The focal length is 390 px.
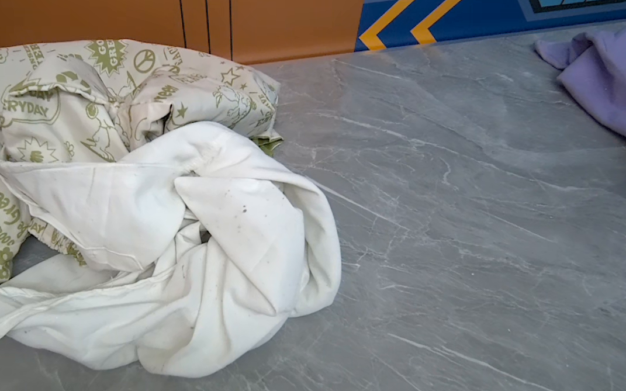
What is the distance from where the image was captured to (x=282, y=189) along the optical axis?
30.7 cm

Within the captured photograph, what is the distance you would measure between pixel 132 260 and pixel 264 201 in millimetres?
110

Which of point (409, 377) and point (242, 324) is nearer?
point (242, 324)

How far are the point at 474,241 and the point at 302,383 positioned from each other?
221mm

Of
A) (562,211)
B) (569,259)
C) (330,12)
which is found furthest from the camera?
(330,12)

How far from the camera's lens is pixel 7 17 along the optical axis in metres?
0.493

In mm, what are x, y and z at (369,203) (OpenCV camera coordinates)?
(54, 9, 451)

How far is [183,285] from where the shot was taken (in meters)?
0.270

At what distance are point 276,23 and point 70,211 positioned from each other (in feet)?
1.545

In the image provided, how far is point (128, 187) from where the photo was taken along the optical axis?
0.255m

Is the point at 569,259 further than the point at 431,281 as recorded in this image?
Yes

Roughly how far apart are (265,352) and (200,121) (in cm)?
18.8

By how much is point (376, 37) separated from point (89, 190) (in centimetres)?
56.7

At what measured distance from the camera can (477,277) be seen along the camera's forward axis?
0.403m

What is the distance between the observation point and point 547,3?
0.760 m

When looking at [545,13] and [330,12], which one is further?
[545,13]

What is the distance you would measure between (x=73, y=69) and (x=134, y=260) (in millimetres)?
154

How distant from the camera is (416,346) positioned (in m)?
0.349

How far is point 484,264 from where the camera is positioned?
41.4 cm

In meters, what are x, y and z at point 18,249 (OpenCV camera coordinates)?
(-0.304, 0.052, 0.346)

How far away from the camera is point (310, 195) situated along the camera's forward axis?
31.0cm

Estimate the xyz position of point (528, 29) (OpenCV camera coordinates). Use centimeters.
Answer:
(33.7, -25.2, 78.2)

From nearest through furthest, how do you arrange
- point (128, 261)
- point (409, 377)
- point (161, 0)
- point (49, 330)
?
point (49, 330) → point (128, 261) → point (409, 377) → point (161, 0)
